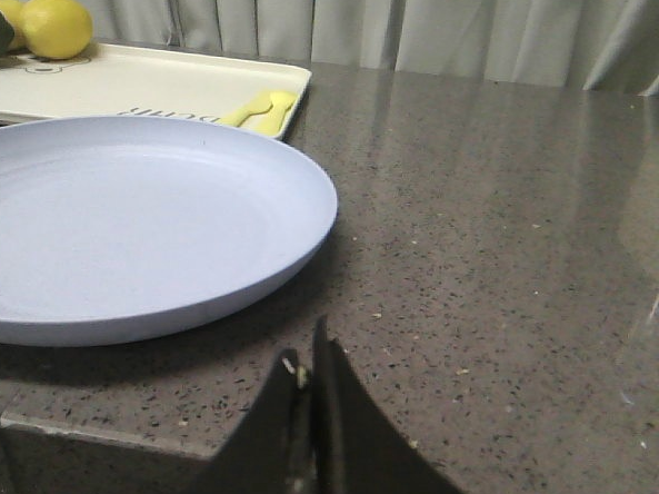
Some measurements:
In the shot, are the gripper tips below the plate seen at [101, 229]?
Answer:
Yes.
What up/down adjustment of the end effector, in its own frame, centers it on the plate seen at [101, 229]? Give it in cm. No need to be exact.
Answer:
Go 3 centimeters down.
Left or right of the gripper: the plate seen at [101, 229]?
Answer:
Left!
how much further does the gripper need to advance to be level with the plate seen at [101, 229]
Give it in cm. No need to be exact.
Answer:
18 centimeters in the pointing direction.
